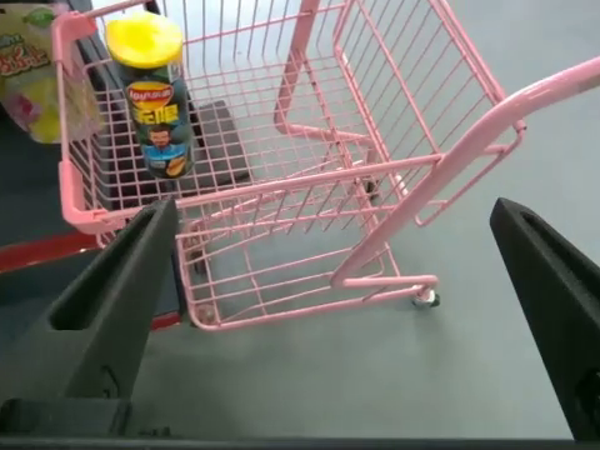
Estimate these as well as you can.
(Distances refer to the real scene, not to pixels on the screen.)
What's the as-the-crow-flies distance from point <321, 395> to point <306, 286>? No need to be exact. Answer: 27 centimetres
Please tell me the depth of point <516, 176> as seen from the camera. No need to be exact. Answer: 130 centimetres
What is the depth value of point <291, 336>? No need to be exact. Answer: 108 centimetres
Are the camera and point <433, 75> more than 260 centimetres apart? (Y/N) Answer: N
